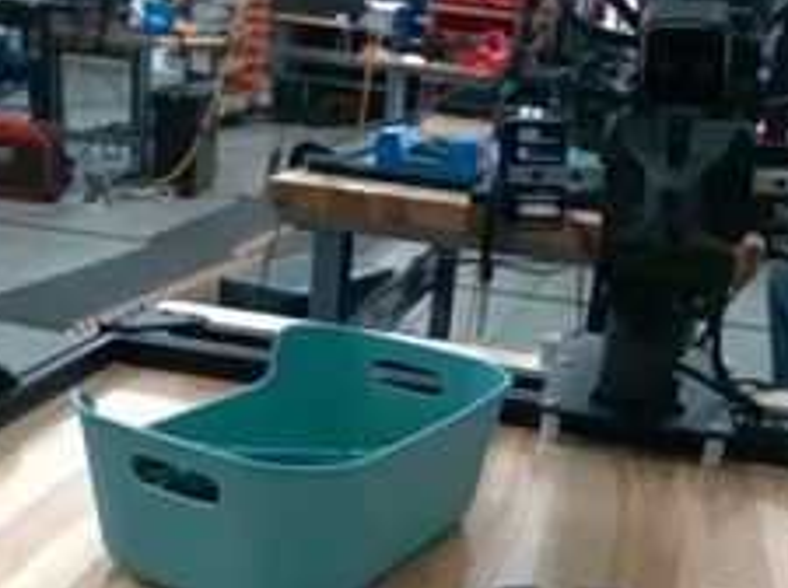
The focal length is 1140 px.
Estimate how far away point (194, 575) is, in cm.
47.3
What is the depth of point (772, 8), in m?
0.63
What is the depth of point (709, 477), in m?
0.70
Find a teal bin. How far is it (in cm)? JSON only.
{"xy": [278, 491], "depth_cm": 46.0}
